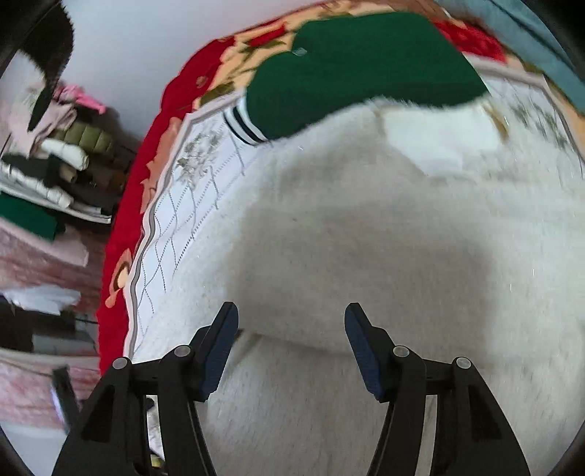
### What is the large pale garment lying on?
A white patterned cloth

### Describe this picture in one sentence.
A black two-fingered gripper is held over a pale garment spread on patterned bedding, with more fabric and a cluttered area of clothes nearby.

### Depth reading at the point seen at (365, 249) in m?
Around 0.194 m.

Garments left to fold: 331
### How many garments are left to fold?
There are 331 garments left to fold.

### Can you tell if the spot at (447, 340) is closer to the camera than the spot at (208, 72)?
Yes.

